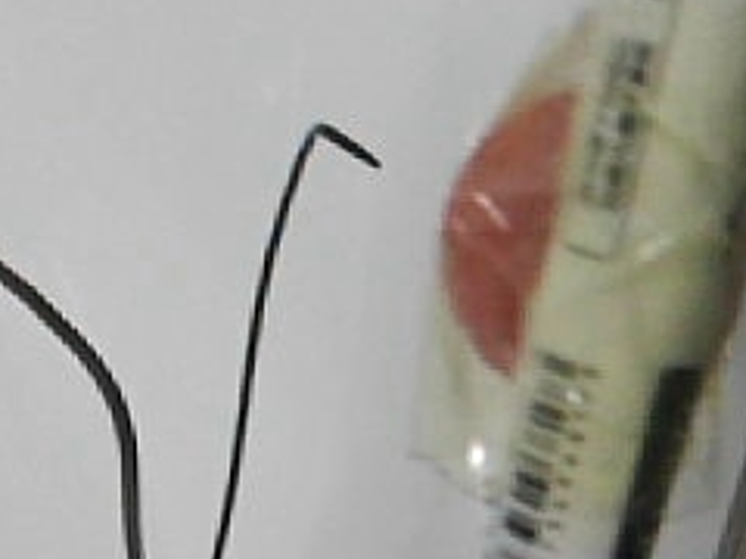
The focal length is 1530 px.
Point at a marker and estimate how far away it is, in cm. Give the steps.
Pixel: (635, 299)
Endpoints: (529, 326), (708, 366)
Size in pixels = sqrt((708 - 529)^2 + (366 - 326)^2) = 183 px
Actual size ≈ 1.4 cm
Depth = focal length * actual size / size in pixels = 1530 * 1.4 / 183 = 11.7 cm
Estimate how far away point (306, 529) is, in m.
0.216
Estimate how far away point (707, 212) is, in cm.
11.5
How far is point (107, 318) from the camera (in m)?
0.220
